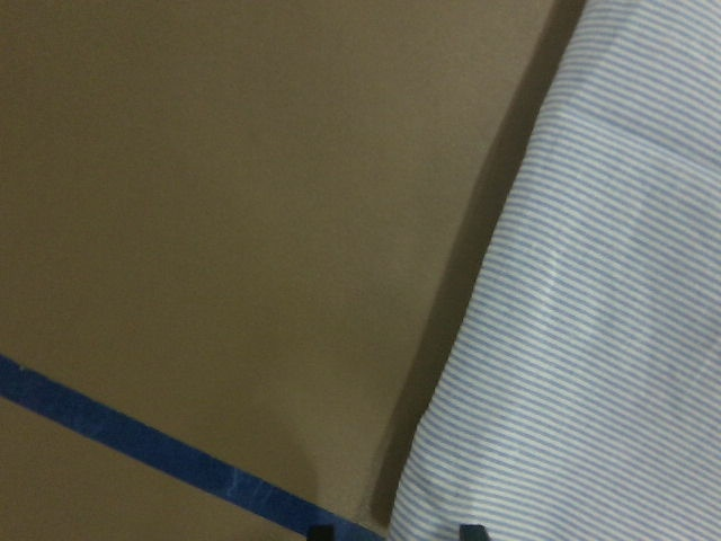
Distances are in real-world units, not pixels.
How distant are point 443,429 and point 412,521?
0.101 ft

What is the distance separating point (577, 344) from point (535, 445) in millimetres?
36

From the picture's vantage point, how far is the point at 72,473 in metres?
0.151

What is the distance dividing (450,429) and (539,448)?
0.104 ft

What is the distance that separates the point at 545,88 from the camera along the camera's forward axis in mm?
171

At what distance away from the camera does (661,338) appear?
17.6cm

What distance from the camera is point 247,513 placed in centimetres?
16.3

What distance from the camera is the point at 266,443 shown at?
0.519 ft

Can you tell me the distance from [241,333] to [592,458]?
124 millimetres

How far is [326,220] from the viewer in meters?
0.156

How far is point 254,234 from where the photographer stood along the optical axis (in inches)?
5.98

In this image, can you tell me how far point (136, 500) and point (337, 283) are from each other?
88 millimetres

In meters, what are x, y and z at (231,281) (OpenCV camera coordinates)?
(-0.037, 0.002, 0.151)

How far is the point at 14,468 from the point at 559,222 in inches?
6.96

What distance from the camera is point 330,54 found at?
0.502 ft

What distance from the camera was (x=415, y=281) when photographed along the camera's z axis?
6.44 inches

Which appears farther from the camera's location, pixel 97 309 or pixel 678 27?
pixel 678 27

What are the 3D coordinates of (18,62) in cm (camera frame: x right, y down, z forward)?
(-9.0, -5.5, 13.6)

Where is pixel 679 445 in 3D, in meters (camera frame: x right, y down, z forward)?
(0.111, 0.060, 0.182)
